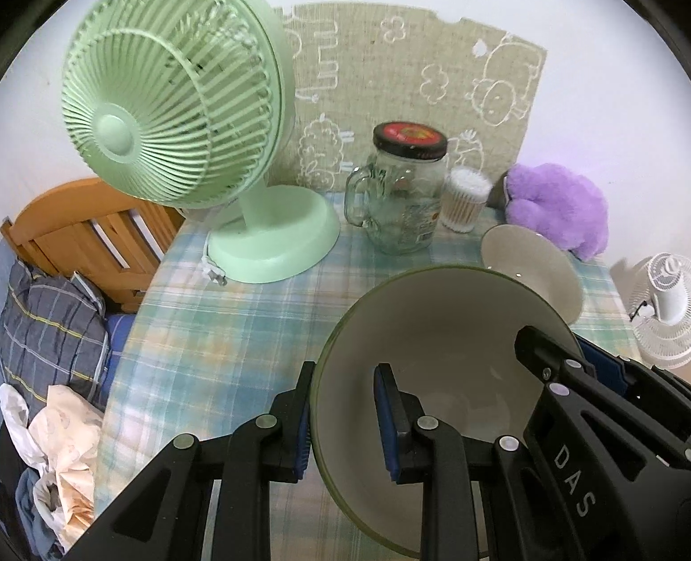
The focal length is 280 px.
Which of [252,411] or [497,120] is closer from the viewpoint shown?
[252,411]

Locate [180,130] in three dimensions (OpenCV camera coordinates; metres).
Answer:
(-0.094, -0.088, 0.119)

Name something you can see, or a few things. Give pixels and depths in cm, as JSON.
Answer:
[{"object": "plate", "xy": [435, 340], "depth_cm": 13.8}, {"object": "table", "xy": [235, 326], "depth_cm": 26.2}]

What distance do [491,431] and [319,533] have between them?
0.153m

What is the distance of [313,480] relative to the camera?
0.571 ft

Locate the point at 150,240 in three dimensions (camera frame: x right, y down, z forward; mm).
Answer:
(-425, -94, 486)

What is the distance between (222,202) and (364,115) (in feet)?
0.731

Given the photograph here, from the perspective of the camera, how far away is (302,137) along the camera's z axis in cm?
33.9

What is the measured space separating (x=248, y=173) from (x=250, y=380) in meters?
0.177

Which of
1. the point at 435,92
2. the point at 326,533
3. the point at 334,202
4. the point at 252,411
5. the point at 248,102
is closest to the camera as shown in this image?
the point at 248,102

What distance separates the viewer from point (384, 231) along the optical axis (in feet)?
0.954

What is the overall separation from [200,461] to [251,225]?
0.956 ft

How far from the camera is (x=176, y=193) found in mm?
170

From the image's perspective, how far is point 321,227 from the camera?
32.6cm

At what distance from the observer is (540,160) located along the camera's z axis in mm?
313

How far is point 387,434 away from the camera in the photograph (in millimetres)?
77

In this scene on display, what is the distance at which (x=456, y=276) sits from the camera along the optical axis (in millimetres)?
122

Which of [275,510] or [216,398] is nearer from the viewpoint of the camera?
[275,510]
